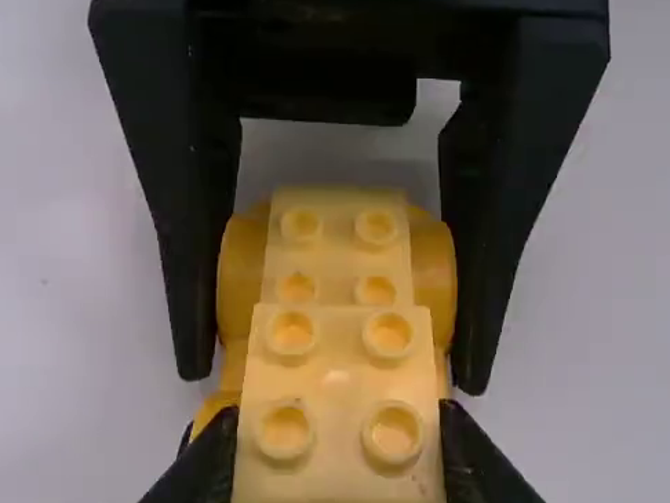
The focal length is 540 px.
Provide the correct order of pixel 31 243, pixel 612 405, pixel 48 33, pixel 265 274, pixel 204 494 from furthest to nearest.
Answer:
1. pixel 48 33
2. pixel 31 243
3. pixel 612 405
4. pixel 265 274
5. pixel 204 494

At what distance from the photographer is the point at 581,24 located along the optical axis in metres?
0.099

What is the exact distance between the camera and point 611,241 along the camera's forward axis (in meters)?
0.169

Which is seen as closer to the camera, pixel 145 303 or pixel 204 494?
pixel 204 494

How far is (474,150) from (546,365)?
0.064m

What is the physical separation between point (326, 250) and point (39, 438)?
8.7 cm

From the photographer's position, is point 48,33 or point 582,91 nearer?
point 582,91

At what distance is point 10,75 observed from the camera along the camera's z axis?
0.202 meters

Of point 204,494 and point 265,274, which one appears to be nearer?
point 204,494

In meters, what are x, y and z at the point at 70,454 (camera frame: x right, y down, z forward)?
(-0.065, 0.050, 0.132)

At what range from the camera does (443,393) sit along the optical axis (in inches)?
4.49

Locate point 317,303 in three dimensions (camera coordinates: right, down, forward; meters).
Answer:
(-0.003, 0.011, 0.110)

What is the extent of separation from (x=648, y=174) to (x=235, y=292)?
15.0 cm

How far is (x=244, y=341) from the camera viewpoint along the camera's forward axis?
0.398 feet

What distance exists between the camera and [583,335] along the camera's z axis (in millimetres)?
152

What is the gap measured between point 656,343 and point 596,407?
0.029 meters

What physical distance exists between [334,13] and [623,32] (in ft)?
0.599

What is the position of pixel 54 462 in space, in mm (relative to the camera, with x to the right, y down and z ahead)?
(-68, 51, 131)

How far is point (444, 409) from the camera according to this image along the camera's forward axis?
0.088 metres

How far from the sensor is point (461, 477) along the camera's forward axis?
0.071 m

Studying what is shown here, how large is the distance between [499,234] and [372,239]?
0.027 m

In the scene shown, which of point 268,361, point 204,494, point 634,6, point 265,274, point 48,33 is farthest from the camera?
point 634,6

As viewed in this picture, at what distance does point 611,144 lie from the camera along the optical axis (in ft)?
0.628
